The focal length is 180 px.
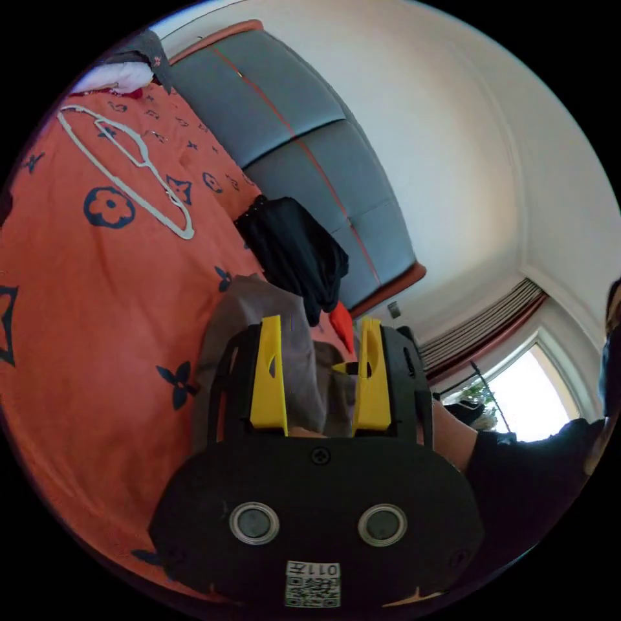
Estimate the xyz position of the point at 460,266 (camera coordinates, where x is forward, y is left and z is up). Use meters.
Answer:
(1.361, -1.394, 0.469)

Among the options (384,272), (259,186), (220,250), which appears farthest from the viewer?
(384,272)

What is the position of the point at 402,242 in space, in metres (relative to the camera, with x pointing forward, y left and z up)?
(1.089, -0.604, 0.495)

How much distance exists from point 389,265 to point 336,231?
0.46m

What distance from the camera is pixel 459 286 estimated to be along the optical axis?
1.48 metres

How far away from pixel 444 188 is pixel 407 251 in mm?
639

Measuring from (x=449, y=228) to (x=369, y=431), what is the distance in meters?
1.73

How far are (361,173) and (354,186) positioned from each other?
8.9 centimetres

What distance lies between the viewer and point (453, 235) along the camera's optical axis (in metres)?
1.18

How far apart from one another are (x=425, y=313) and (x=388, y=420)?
196.5 centimetres

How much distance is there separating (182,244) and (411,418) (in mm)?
305

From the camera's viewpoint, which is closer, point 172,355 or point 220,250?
point 172,355

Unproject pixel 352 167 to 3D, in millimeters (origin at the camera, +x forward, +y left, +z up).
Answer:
(760, -209, 779)

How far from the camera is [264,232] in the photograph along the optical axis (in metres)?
0.41

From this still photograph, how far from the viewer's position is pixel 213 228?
29.9 centimetres

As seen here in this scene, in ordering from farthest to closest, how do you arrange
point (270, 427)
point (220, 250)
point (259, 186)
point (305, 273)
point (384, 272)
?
point (384, 272) > point (259, 186) > point (305, 273) > point (220, 250) > point (270, 427)

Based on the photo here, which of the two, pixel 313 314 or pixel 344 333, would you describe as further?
pixel 344 333

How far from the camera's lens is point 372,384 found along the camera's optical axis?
2.92 inches

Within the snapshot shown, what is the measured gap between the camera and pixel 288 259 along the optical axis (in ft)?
1.55

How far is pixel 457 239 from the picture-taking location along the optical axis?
1201 millimetres

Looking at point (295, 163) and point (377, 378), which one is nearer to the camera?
point (377, 378)

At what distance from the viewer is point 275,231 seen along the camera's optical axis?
0.42m

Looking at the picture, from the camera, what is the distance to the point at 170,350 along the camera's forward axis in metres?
0.15
